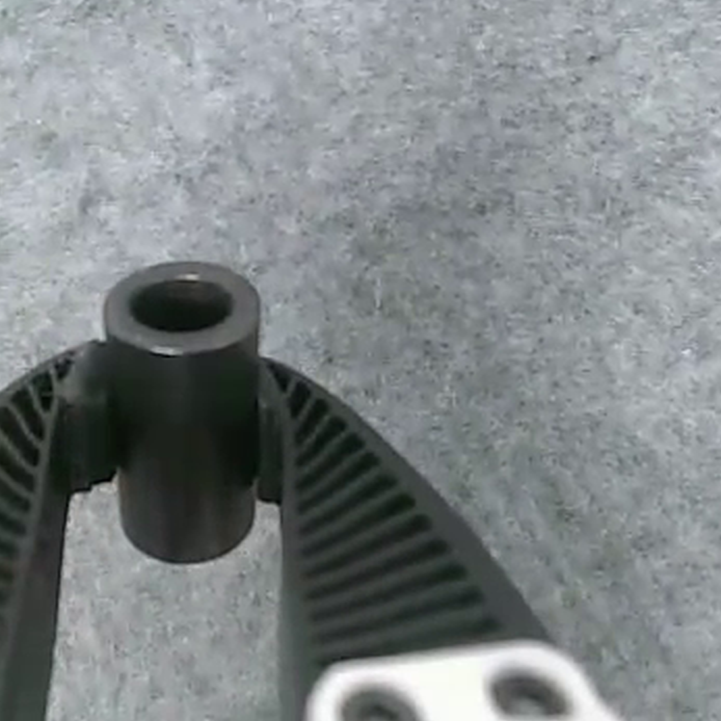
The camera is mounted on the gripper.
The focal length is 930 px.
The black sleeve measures 2.5 centimeters across.
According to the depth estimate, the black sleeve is 12.1 centimeters from the camera.
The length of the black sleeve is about 4.1 centimeters.
